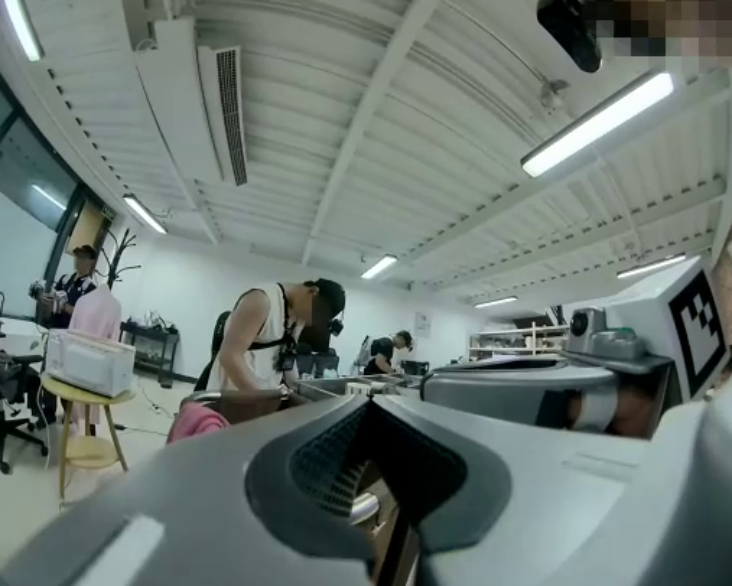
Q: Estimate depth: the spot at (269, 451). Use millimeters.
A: 56mm
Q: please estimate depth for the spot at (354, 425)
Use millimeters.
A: 91mm
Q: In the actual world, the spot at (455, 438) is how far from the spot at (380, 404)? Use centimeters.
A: 4.0cm
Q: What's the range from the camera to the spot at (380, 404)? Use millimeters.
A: 95mm
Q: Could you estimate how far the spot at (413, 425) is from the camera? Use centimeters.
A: 7.7cm
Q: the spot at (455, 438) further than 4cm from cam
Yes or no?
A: Yes
